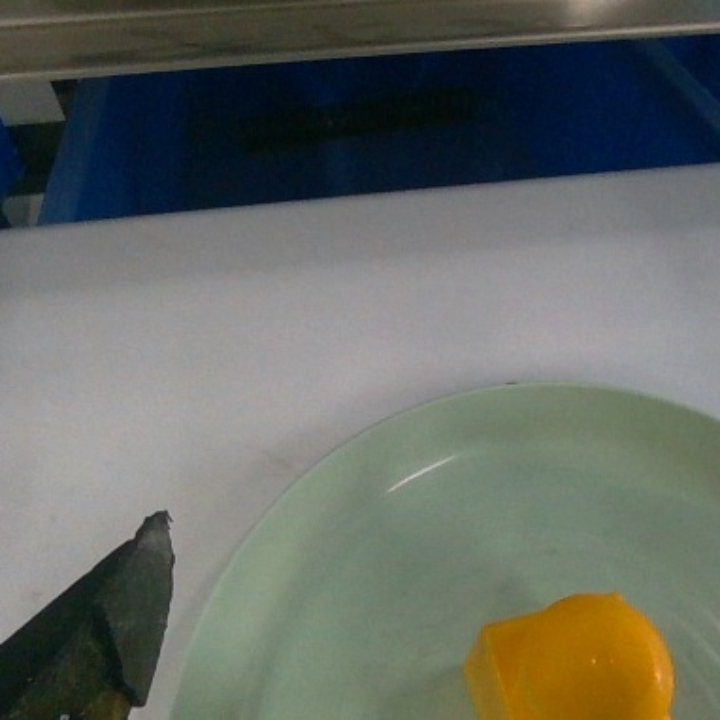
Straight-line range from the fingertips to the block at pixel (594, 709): 1.9 in.
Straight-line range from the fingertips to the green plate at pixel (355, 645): 3.8 in.
